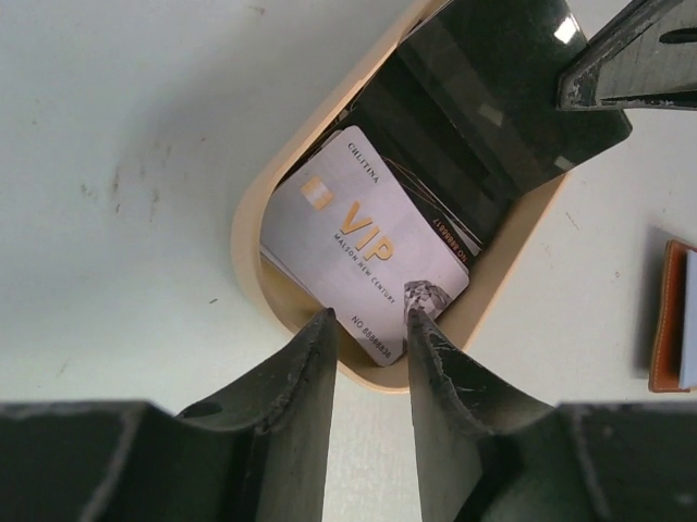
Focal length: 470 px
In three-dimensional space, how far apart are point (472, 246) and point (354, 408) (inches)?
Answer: Roughly 3.6 inches.
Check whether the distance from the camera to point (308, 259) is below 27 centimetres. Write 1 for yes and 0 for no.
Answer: 1
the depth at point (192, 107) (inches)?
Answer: About 7.1 inches from the camera.
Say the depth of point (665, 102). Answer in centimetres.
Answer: 15.8 centimetres, roughly.
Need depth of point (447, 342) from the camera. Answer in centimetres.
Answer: Somewhere near 11.1 centimetres.
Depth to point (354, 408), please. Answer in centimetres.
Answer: 21.3 centimetres.
